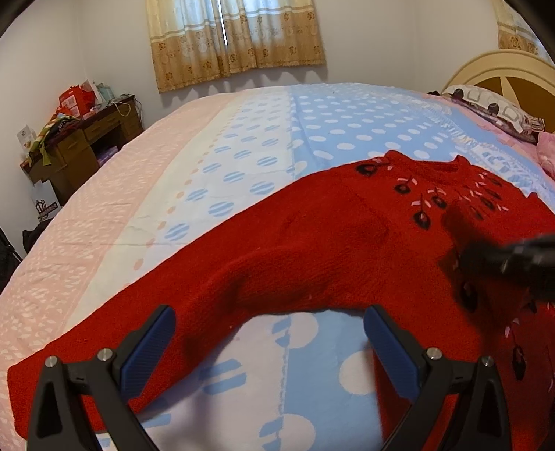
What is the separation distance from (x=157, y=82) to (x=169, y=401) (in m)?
2.26

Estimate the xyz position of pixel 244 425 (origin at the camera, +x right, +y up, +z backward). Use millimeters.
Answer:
(-17, -109, -86)

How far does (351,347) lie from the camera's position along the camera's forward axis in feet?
0.39

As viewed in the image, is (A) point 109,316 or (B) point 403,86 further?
(B) point 403,86

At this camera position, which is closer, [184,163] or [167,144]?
[184,163]

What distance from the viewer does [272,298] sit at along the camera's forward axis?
5.53 inches

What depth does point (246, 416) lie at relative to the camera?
9.0cm

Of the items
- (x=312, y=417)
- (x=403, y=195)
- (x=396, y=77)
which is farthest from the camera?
(x=396, y=77)

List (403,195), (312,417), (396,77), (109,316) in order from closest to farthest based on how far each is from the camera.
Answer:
(312,417) < (109,316) < (403,195) < (396,77)

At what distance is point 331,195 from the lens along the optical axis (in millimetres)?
224

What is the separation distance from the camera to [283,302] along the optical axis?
5.54 inches

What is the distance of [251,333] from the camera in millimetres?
134

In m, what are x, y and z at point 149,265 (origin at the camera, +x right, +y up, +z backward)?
(-0.124, -0.037, -0.189)

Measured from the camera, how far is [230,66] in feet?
4.92

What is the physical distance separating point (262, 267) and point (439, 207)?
205mm

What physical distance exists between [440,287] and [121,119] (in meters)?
2.23

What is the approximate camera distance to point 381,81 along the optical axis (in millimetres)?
1577

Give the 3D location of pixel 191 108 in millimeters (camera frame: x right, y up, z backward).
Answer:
(-356, 502, -811)

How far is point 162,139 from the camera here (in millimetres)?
505

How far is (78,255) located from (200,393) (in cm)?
24.7

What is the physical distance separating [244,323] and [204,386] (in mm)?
51

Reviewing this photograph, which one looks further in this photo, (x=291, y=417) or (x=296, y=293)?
(x=296, y=293)

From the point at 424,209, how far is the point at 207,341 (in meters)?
0.23
